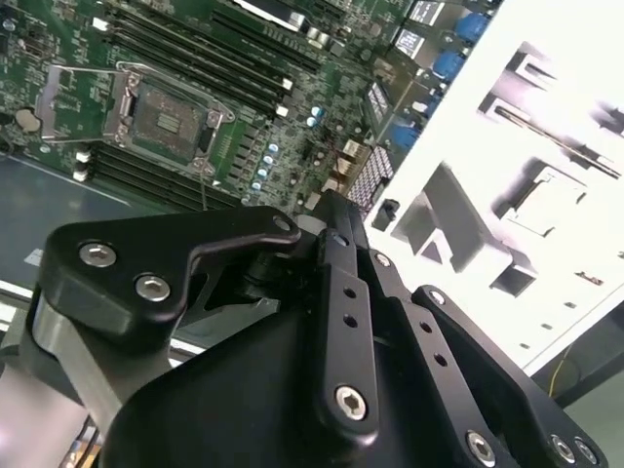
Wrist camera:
### between pixel (x=540, y=358) and pixel (x=206, y=59) which is further from camera
Pixel (x=540, y=358).

### Need depth of pixel (x=502, y=95) from the camera.
Approximately 32.7 cm.

### Distance of pixel (x=206, y=59) relative to pixel (x=540, y=358)?
Approximately 53.1 cm.

### How much is the distance from pixel (x=587, y=54) to pixel (x=347, y=134)?
Approximately 20.3 cm.

### Pixel (x=587, y=54) or pixel (x=447, y=313), which one's closer?
Pixel (x=447, y=313).

### Depth reading at pixel (x=338, y=153)?
Approximately 33.8 cm.

### What's the camera's distance to pixel (x=347, y=134)?
Approximately 33.6 cm.

### How far is pixel (x=338, y=153) located from pixel (x=502, y=95)?
Approximately 14.8 cm.

